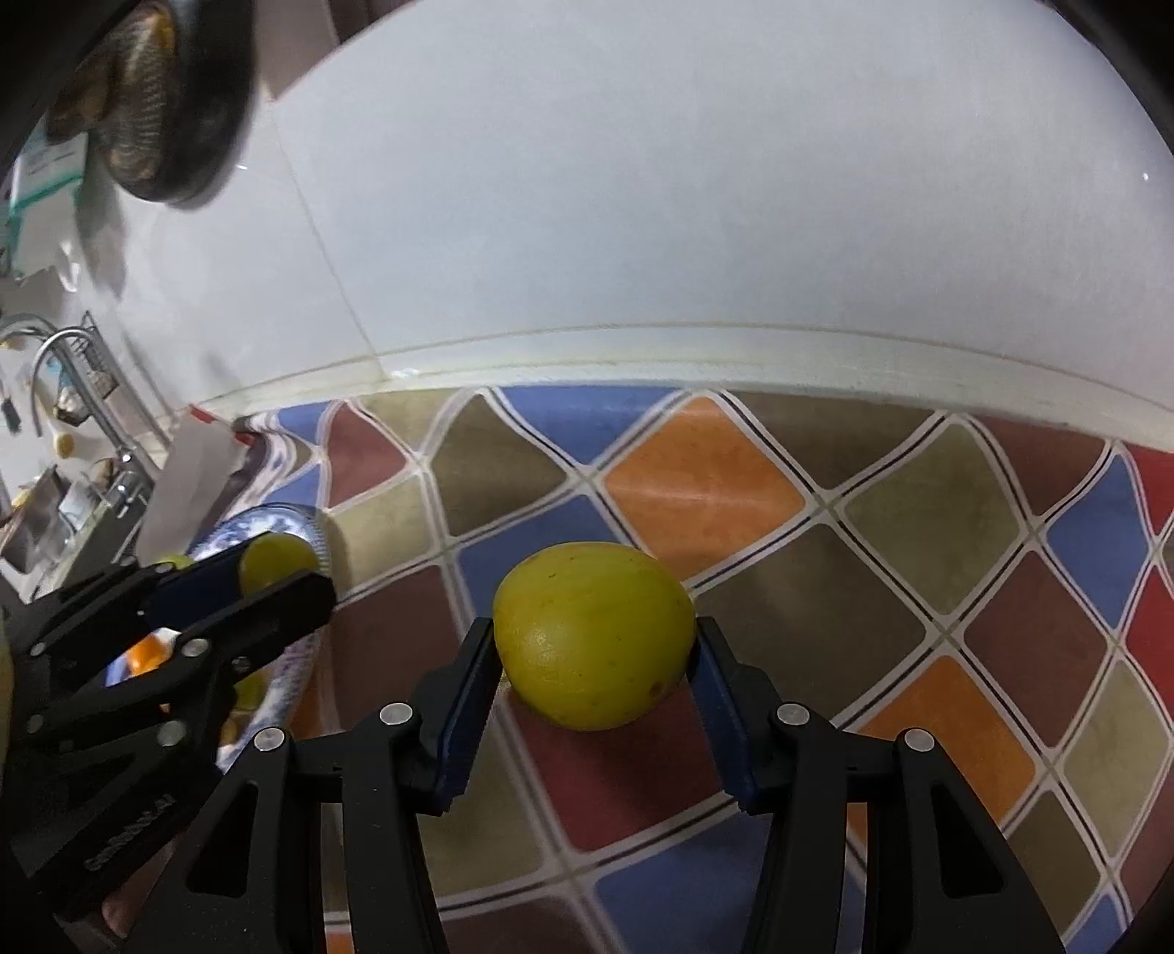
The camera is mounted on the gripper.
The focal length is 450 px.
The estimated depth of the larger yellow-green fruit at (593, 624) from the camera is 9.1 cm.
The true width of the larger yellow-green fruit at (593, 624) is 4.6 cm.
